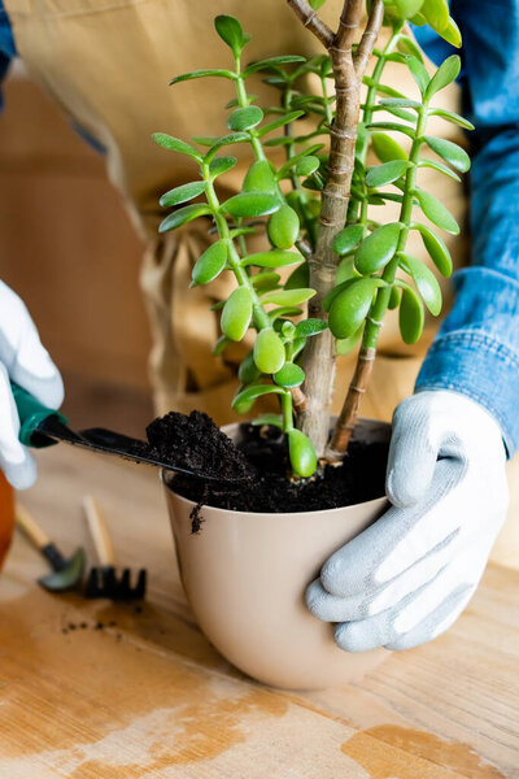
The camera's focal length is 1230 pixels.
What depth does the camera see the white gardening glove at pixel (421,530) at? No need to be exact. Spell it out.

Thirty inches.

From where this photo was taken, how far away is the surface at (515,57)? No need to be exact. Spell it out.

Thirty-eight inches.

Give the depth of the green trowel handle relative to the camera. No need to be exact. Spell it out.

Thirty-four inches.

i need the depth for the terracotta pot at pixel (269,587)
No need to be exact. Spell it out.

Thirty inches.

Work out how far the surface at (475,401) is from the camera's viewpoint. No need to be exact. Spell it out.

Thirty-three inches.

I'd like the distance from the camera to the small garden trowel. No need to be exact. Spell it out.

Thirty-two inches.

